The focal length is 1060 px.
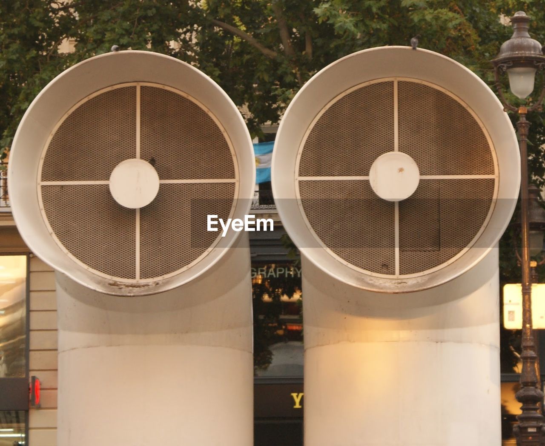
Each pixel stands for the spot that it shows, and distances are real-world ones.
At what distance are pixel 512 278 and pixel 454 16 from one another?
12.2 ft

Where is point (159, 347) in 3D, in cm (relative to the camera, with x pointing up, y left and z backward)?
(-102, 92, -866)

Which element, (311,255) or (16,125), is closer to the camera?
(311,255)

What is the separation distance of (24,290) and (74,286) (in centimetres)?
984

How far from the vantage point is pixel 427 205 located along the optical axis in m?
8.63

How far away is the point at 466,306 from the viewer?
8734mm

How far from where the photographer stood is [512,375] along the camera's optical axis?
1775 centimetres

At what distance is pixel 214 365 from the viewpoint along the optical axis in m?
8.83

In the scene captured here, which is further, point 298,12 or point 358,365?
point 298,12

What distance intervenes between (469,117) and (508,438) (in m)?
10.2

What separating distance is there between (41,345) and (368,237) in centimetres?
1072

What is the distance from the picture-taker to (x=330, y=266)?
839 cm

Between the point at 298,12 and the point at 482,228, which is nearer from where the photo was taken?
the point at 482,228

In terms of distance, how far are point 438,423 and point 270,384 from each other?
32.2 feet

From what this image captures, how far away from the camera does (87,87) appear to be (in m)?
8.75

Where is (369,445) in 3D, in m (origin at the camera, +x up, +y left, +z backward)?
(-1.80, -0.78, -8.55)

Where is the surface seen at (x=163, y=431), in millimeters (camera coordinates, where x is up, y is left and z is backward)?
(-1691, 884, -8578)

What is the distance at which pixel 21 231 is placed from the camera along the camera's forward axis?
26.6 feet

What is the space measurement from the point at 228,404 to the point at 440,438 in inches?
70.2

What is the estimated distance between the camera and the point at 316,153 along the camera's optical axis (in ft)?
28.7

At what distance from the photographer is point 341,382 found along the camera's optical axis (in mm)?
8750
